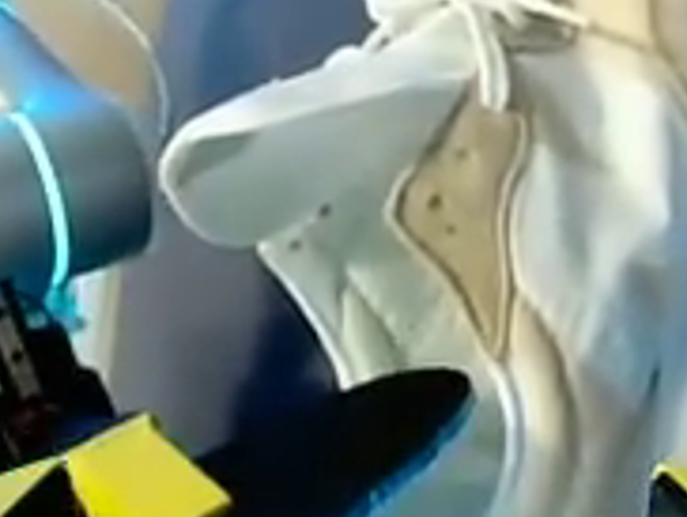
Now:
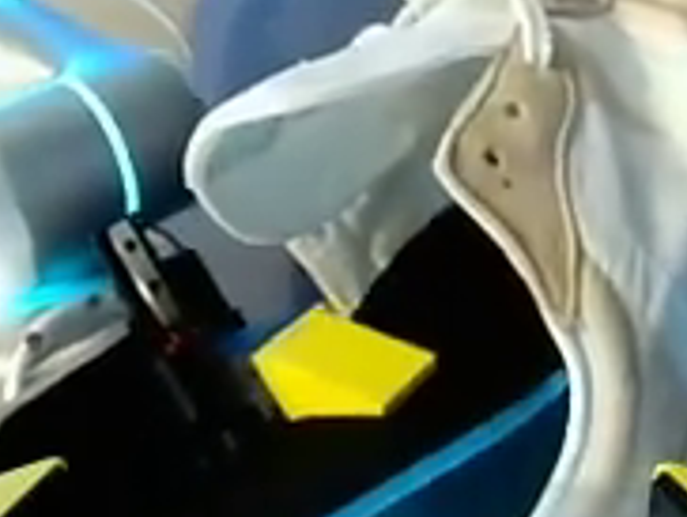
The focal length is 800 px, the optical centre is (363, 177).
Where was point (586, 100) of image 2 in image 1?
[537, 140]
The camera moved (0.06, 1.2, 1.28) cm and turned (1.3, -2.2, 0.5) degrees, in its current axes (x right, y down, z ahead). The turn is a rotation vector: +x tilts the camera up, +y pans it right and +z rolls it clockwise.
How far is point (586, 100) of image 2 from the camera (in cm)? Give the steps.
Same point in image 1: (537, 140)
Lens distortion: too large to triangulate
Depth by eye ≈ 18.3 cm
